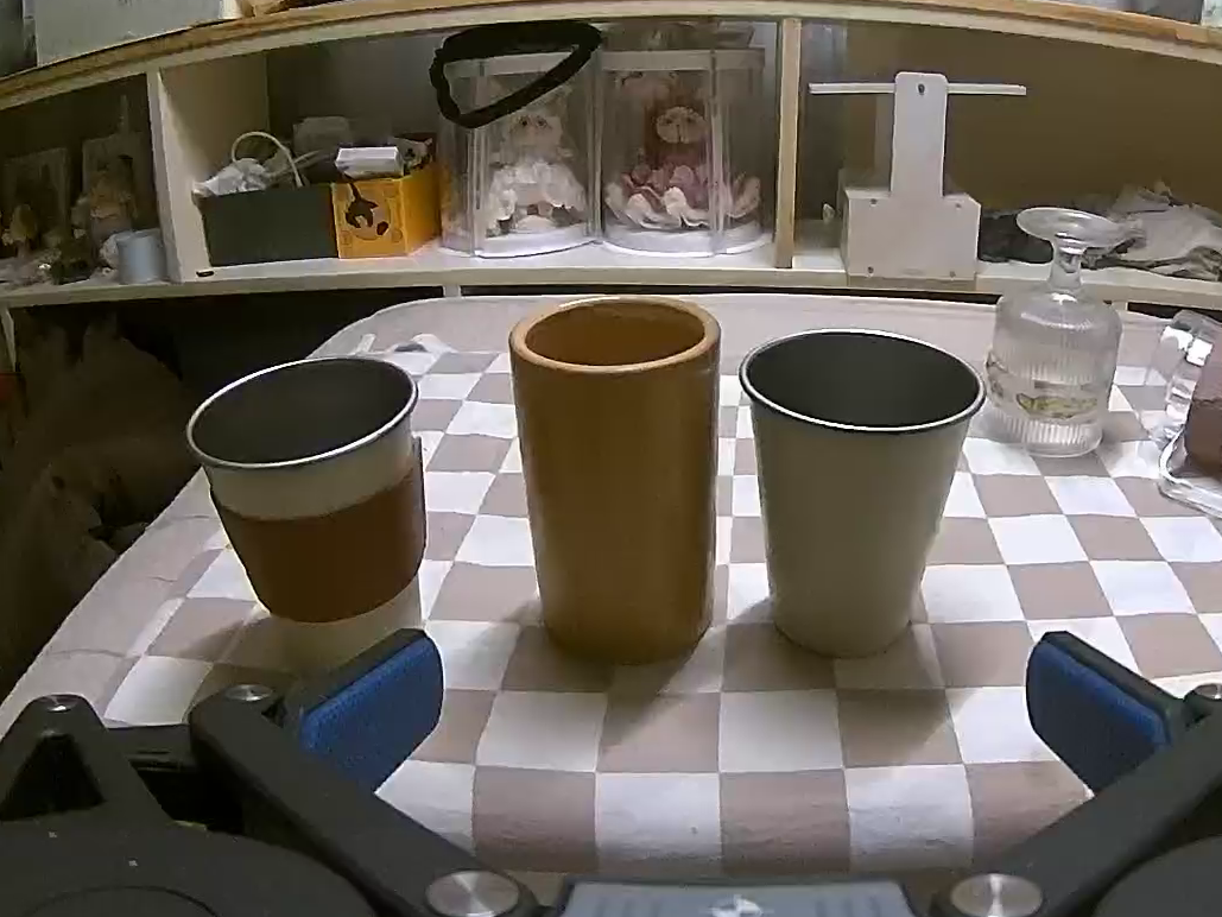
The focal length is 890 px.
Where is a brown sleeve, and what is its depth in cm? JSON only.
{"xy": [325, 558], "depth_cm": 27.0}
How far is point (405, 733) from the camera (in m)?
0.124
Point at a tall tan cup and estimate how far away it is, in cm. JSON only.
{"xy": [618, 473], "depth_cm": 28.4}
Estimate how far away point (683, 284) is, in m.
0.863
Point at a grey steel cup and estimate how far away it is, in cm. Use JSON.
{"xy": [855, 485], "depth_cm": 28.1}
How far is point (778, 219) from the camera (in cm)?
84.1
